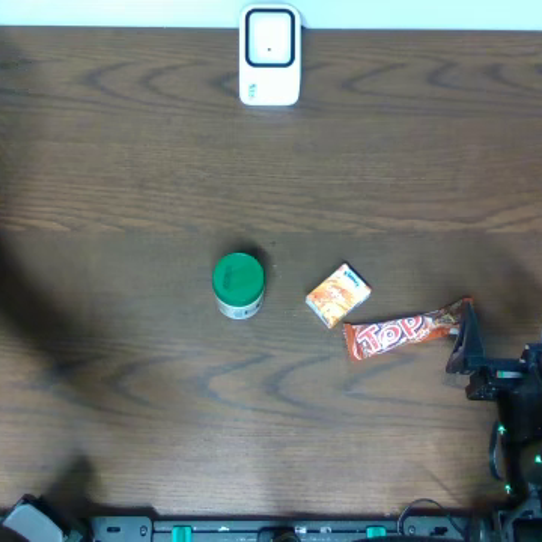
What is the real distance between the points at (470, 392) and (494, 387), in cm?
3.5
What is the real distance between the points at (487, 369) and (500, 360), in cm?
1.7
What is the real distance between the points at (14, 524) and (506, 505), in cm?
48.9
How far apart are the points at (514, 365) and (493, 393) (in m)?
0.046
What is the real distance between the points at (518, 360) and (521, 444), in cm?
8.3
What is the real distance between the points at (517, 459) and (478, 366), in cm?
9.7
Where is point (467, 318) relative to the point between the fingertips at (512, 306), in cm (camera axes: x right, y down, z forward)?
-5.5, 1.2, -1.5
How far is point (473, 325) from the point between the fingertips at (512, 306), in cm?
6.7
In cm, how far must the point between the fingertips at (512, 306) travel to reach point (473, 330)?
7.2
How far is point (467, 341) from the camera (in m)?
0.711
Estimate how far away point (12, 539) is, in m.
0.476
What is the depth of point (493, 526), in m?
0.704
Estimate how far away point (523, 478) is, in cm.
66.2
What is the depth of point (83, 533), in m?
0.738
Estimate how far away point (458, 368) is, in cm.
71.6
